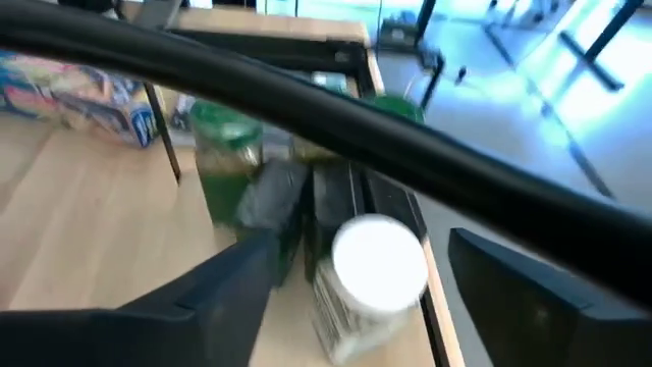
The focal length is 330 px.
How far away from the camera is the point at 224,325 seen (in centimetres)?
7.0

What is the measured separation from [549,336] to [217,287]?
2.59 inches

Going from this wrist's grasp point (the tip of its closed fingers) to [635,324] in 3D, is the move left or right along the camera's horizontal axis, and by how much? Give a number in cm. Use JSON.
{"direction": "right", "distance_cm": 3.4}

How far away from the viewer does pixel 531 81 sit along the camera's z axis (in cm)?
219.6

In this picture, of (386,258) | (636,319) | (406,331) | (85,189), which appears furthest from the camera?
(85,189)

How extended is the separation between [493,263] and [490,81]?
2.38 meters

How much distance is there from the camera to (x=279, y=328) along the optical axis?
9.03 inches

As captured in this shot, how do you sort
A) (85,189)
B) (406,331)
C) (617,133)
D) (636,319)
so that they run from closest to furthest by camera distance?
(636,319) → (406,331) → (85,189) → (617,133)

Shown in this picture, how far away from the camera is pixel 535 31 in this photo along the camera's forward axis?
2.71 meters

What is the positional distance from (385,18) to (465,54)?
24.58 inches

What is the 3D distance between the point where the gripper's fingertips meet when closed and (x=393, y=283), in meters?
0.05

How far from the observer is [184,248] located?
0.26 metres

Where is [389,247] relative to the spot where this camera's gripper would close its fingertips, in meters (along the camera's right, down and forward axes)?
(0.017, 0.011, 0.052)

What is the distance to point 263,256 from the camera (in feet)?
0.30

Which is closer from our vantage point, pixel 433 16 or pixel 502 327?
pixel 502 327

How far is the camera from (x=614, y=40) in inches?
101.51

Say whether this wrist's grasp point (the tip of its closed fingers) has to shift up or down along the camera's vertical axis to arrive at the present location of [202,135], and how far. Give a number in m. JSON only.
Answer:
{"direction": "up", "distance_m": 0.049}

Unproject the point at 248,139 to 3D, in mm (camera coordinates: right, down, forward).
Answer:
(-51, -28, 201)

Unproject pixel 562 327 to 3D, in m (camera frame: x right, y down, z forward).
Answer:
(0.042, 0.026, 0.060)

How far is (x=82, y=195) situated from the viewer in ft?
1.05

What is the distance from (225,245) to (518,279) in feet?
0.75

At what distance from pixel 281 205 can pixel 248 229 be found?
0.02m

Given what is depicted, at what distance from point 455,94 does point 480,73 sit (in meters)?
0.35

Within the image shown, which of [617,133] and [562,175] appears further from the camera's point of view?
[617,133]

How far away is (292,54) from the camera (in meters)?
0.49

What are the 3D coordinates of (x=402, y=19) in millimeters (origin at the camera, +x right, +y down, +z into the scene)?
(471, -1113, 2207)

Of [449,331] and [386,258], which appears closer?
[386,258]
